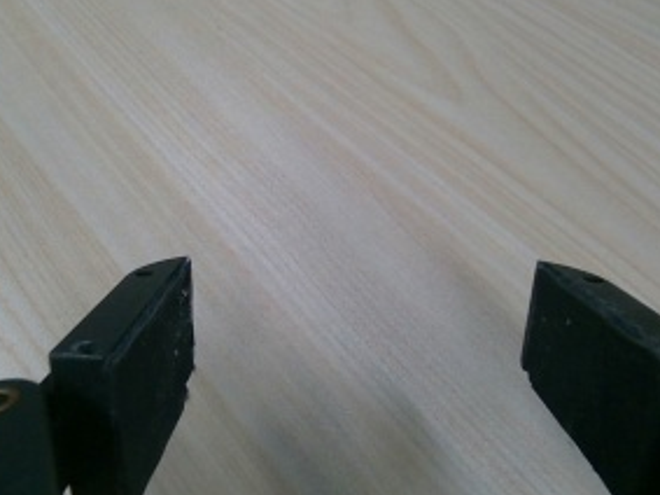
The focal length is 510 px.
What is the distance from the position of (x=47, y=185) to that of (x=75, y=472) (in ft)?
0.35

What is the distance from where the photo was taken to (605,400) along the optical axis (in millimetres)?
79

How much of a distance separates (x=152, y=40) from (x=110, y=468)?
15.7 centimetres

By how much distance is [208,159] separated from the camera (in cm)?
15.7

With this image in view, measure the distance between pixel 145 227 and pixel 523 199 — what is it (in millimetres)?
118

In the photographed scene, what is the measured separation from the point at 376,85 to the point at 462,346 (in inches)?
3.80

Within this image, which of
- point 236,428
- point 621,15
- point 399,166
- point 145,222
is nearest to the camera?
point 236,428

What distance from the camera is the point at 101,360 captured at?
0.197 feet

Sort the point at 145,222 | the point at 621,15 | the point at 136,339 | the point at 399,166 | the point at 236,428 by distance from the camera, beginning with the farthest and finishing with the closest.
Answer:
the point at 621,15
the point at 399,166
the point at 145,222
the point at 236,428
the point at 136,339

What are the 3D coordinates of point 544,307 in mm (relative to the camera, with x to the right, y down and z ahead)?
(40, 11, 95)

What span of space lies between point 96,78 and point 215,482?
0.435 feet

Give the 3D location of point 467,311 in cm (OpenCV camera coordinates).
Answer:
(3.9, 1.8, 14.5)

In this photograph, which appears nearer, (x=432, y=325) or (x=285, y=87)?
(x=432, y=325)

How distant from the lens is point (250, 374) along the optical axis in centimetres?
12.9

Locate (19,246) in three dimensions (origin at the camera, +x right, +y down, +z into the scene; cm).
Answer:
(-8.5, 0.0, 13.6)

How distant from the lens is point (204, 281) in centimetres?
13.9

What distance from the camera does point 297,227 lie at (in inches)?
5.92

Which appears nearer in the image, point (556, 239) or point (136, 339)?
point (136, 339)

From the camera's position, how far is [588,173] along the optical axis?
0.17 metres

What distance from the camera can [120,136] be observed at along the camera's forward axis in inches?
6.18

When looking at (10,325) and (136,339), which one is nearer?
(136,339)

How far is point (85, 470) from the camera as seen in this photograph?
0.210 feet

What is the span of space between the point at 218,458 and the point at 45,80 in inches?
5.22
